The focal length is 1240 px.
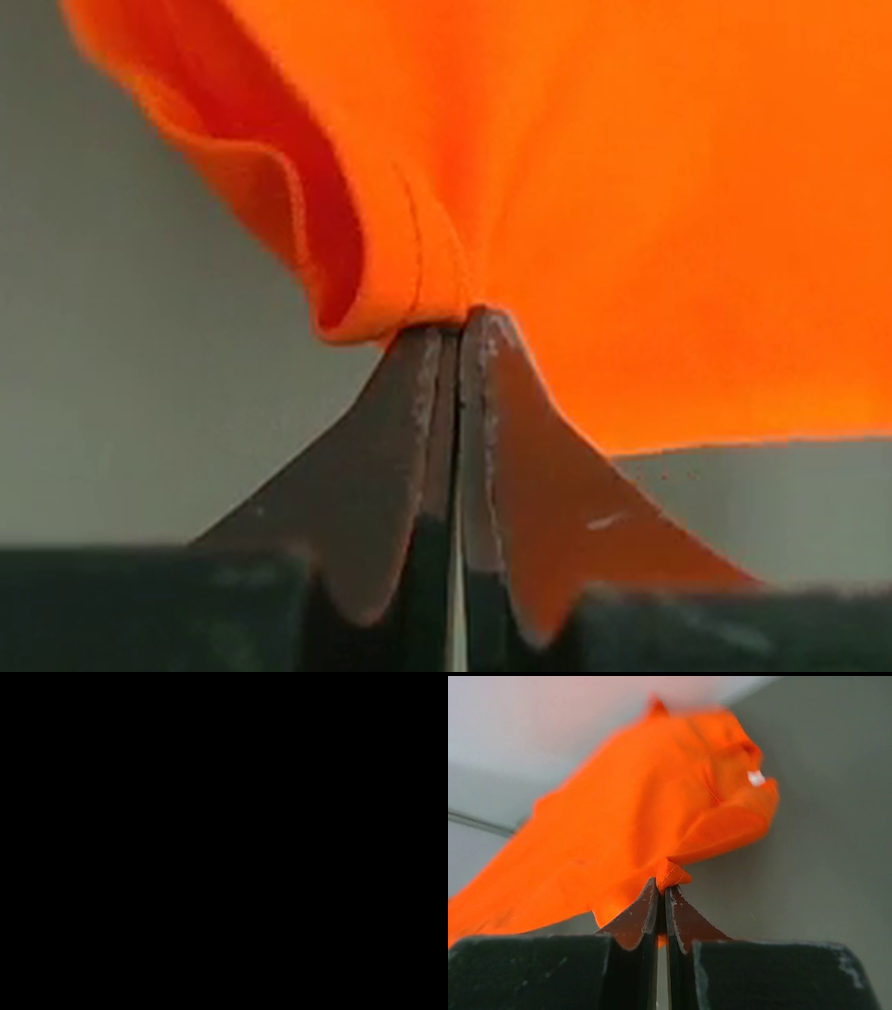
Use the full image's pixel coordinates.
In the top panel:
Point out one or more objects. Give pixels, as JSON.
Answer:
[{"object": "hem", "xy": [429, 285]}]

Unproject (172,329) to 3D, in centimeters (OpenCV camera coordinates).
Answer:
(-10.5, -0.3, 47.5)

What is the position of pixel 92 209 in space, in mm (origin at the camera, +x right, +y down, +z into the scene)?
(-132, -48, 459)

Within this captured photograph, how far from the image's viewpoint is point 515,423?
0.104 meters

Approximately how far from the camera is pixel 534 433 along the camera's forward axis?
0.103 m

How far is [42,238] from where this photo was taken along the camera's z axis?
0.447 metres

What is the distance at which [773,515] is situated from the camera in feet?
2.177

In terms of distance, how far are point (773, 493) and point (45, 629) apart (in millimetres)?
661

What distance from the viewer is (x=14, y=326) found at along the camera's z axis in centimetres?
44.0

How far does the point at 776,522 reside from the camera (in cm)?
66.5

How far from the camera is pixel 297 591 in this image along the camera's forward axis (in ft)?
0.133

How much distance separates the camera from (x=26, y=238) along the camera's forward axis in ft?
1.457
